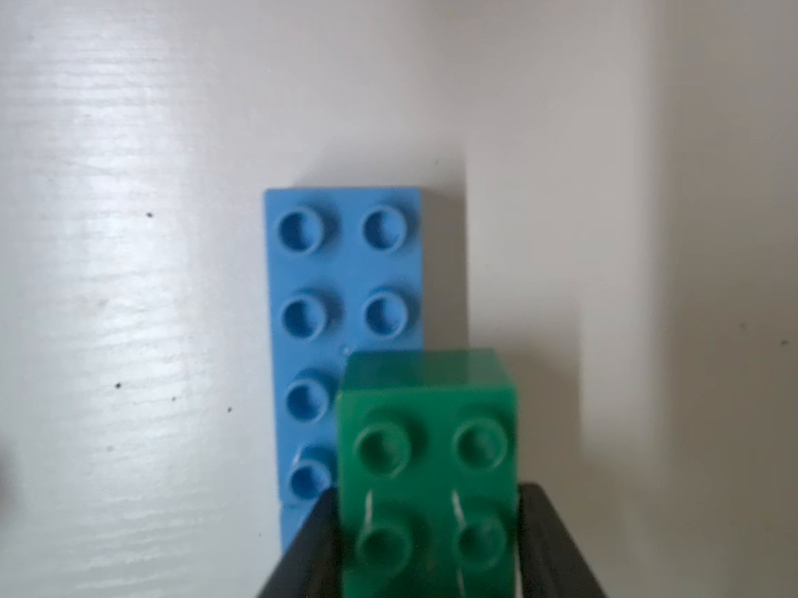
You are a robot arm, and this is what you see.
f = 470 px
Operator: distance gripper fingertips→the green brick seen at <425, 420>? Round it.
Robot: Roughly 1 in.
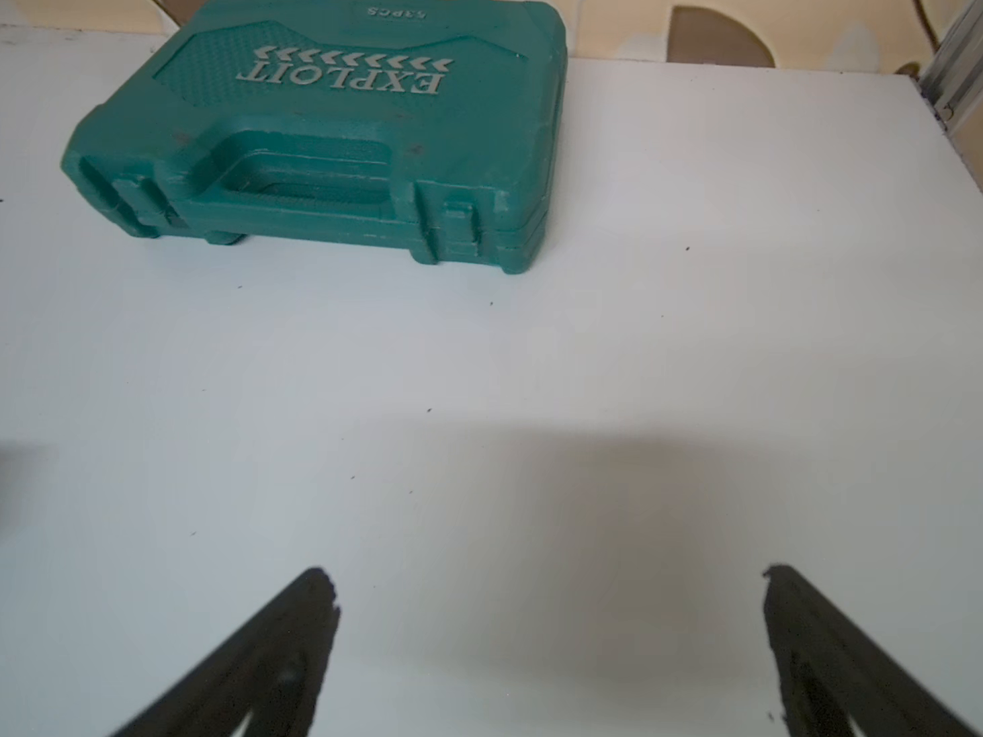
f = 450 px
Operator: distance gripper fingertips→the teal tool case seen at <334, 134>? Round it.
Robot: Roughly 9 in.
